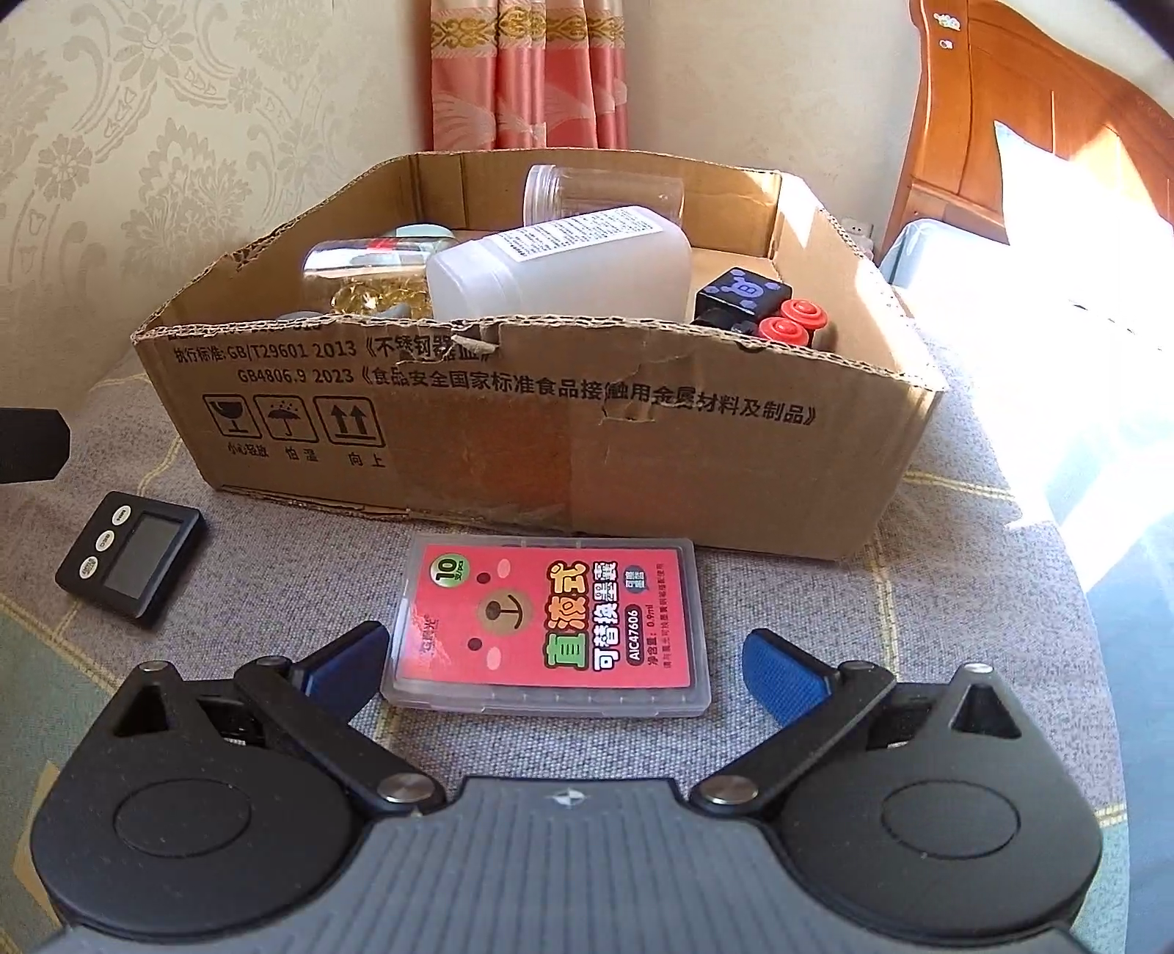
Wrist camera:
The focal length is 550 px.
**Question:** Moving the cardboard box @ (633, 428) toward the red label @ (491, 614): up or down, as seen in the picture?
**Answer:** Down

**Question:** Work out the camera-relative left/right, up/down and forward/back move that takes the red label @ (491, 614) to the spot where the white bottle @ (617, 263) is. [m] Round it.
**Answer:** Right 0.04 metres, then up 0.11 metres, then forward 0.01 metres

